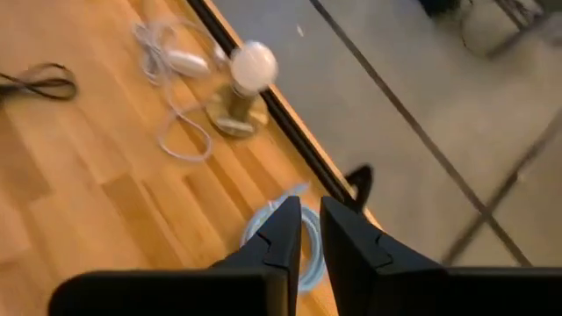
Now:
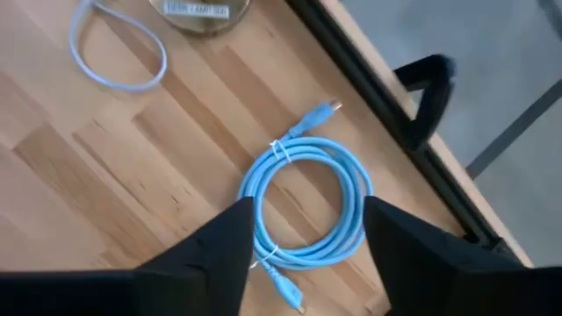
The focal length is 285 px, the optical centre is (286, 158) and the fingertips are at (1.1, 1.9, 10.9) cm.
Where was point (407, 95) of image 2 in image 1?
[349, 185]
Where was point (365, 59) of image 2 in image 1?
[325, 161]
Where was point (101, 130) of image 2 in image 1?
[161, 180]
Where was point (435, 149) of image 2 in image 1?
[368, 217]
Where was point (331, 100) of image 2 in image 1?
[304, 183]
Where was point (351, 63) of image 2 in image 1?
[317, 163]
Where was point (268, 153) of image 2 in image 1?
[265, 208]
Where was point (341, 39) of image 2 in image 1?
[311, 149]
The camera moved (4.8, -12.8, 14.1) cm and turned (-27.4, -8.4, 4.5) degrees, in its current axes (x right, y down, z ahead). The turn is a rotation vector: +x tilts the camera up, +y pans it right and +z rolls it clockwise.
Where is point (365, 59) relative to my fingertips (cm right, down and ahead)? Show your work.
Match in image 1: (325, 161)
Lens distortion: small
Corrected for the turn = (325, 161) rotated by (27.4, 8.4, -4.5) degrees = (372, 6)
Disparity in y = 6 − 59 = -53 px
Pixels from centre = 6 − 158 = -152 px
Depth = (focal length × move down − pixels from centre × move ahead) / disparity = (285 × (-12.8) − (-152) × 14.1) / (-53) = (-3648 − (-2143.2)) / (-53) = -1504.8 / (-53) = 28.4 cm
Right of the camera = (x − centre x) × depth / focal length = (365 − 286) × 28.4 / 285 = 7.9 cm
Down from the camera = (y − centre y) × depth / focal length = (59 − 158) × 28.4 / 285 = -9.9 cm
Offset = (right, down, depth) − fingertips = (7.9, -9.9, 28.4) − (1.1, 1.9, 10.9) = (6.8, -11.8, 17.5) cm
Between the fingers? no
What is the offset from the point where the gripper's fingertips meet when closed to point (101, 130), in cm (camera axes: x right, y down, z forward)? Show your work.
Match in image 1: (161, 180)
Lens distortion: small
Corrected for the turn = (161, 180) rotated by (27.4, 8.4, -4.5) degrees = (198, 48)
Disparity in x = 198 − 101 = 97 px
Pixels from centre = 198 − 286 = -88 px
Depth = (focal length × move right − pixels from centre × move ahead) / disparity = (285 × 4.8 − (-88) × 14.1) / 97 = (1368 − (-1240.8)) / 97 = 2608.8 / 97 = 26.9 cm
Right of the camera = (x − centre x) × depth / focal length = (101 − 286) × 26.9 / 285 = -17.5 cm
Down from the camera = (y − centre y) × depth / focal length = (130 − 158) × 26.9 / 285 = -2.6 cm
Offset = (right, down, depth) − fingertips = (-17.5, -2.6, 26.9) − (1.1, 1.9, 10.9) = (-18.6, -4.5, 16.0) cm
Between the fingers? no
